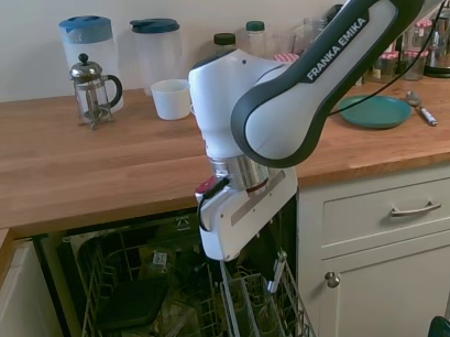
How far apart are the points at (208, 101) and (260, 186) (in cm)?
14.3
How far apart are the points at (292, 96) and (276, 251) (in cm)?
31.4
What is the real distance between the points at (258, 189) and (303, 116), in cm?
18.9
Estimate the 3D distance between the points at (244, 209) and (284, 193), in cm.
9.6
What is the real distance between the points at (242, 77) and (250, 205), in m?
0.183
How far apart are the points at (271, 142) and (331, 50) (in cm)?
11.6
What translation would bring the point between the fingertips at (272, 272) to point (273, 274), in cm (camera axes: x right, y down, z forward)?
0.2, -0.2, -1.7
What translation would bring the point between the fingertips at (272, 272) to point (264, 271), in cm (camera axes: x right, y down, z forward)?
-1.1, -0.7, -1.5
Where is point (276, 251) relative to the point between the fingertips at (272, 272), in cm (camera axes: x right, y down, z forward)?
0.7, -3.5, -0.8
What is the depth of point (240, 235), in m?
0.598
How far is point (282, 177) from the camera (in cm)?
69.1
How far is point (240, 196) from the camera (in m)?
0.600
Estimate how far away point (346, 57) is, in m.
0.455
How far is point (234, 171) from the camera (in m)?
0.590
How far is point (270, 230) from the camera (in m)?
0.668
